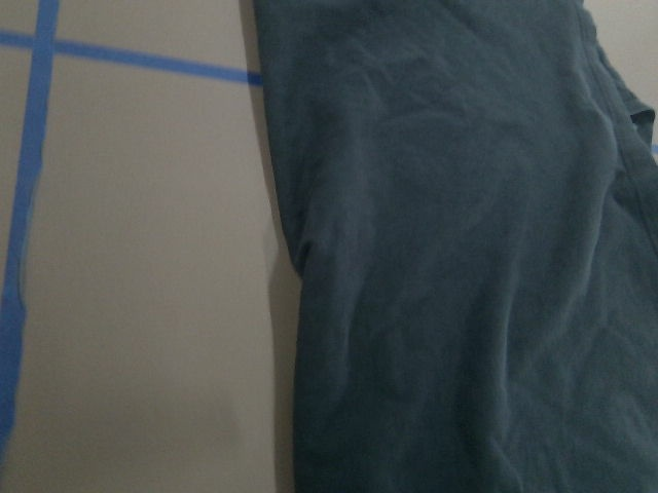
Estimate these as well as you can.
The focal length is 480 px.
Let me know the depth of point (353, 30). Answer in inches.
13.0 in
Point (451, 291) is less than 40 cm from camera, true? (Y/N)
Y
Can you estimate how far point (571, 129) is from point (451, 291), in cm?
20.5 cm
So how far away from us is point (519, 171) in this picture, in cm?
35.0 cm
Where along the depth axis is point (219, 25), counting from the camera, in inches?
11.6 in
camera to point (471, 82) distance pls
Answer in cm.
36.5 cm
